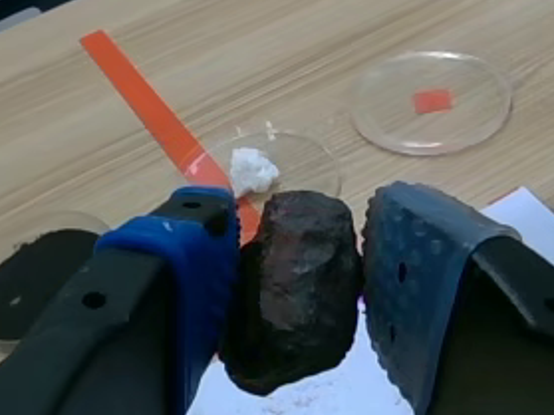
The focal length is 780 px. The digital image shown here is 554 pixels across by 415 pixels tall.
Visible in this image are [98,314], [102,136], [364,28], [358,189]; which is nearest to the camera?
[98,314]

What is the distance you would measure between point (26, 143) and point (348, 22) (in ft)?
0.751

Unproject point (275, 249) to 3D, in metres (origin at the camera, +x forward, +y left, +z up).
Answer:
(0.140, 0.001, -0.008)

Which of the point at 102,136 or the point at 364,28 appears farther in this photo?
the point at 364,28

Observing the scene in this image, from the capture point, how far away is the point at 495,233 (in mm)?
118

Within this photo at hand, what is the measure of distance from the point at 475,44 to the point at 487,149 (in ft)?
0.331

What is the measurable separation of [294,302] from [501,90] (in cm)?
35.5

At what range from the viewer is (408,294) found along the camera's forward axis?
0.428 ft

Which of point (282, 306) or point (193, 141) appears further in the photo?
point (193, 141)

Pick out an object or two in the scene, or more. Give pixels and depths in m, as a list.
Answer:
- dark brown rock [284, 314]: 0.137 m

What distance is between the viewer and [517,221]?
0.382 m

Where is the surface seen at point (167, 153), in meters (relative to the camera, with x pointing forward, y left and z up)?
(0.464, 0.065, 0.032)

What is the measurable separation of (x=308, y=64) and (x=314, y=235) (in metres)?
0.379

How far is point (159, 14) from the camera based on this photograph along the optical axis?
1.913ft

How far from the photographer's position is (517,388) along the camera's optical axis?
0.104 m

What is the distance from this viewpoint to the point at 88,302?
0.104 m

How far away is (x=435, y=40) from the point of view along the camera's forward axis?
504 mm

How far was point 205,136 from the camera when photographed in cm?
47.1
